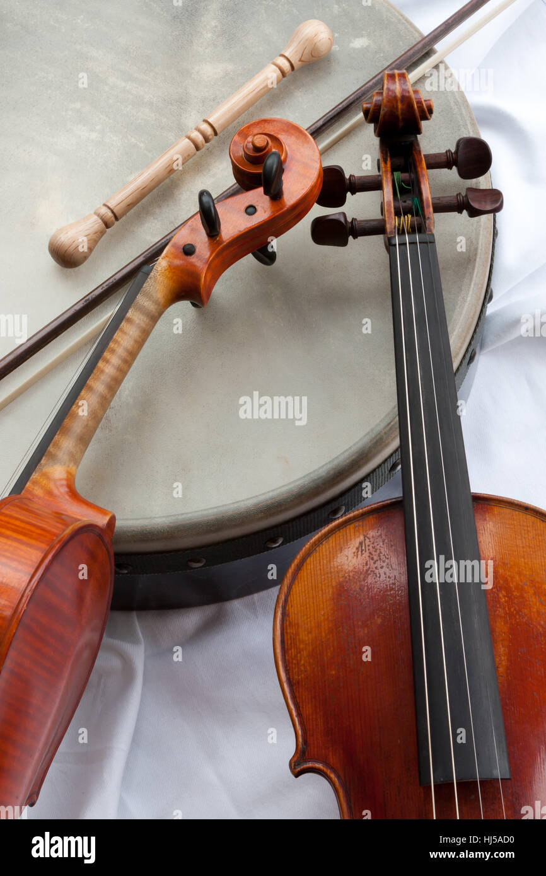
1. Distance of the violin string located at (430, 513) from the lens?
~54.9 centimeters
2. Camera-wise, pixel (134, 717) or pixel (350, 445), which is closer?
pixel (350, 445)
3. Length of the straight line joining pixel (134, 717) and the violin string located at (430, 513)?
~24.5 centimeters
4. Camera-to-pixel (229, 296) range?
~63.0 centimeters
